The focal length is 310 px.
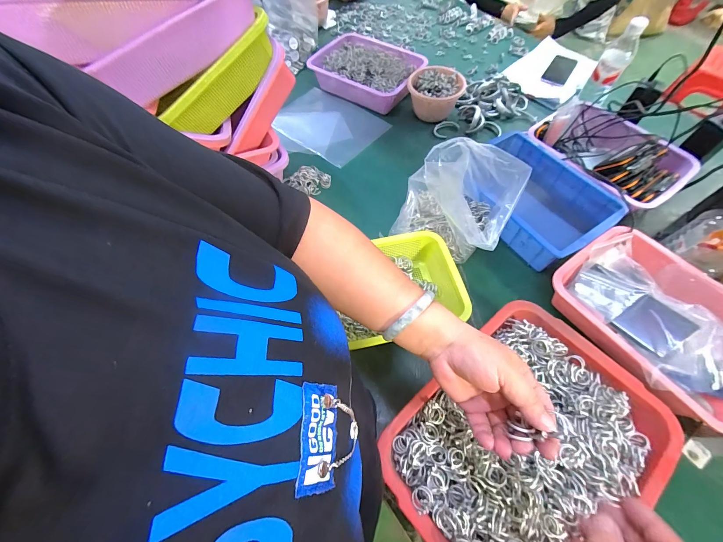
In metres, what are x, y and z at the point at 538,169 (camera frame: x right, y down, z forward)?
(0.394, -0.226, 0.677)

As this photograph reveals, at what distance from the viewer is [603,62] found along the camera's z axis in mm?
707

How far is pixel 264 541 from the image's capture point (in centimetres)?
13.1

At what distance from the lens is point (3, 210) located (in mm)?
111

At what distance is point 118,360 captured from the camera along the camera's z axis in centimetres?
12.2

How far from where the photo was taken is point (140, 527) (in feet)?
0.362

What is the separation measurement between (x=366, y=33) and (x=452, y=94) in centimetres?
55.9

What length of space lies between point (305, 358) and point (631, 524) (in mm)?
265

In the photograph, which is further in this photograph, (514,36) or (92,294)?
(514,36)

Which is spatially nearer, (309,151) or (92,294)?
(92,294)

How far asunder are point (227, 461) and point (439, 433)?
337 mm

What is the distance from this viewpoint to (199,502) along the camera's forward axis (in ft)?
0.396

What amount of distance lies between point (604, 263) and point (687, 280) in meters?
0.117

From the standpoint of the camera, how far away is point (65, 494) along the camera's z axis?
101mm

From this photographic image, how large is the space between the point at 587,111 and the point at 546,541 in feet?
2.790

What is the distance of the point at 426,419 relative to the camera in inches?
16.05

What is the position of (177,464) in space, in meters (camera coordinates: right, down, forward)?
(-0.076, 0.080, 0.126)

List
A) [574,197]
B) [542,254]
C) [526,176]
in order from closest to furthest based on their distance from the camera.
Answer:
1. [526,176]
2. [542,254]
3. [574,197]

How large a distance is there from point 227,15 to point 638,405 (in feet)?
2.628

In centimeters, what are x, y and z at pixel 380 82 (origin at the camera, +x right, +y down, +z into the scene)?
(5.1, -52.0, 84.0)

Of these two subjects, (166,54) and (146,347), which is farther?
(166,54)

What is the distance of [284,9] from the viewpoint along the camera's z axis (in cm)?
93.7

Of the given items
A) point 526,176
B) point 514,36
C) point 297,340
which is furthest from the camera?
point 514,36
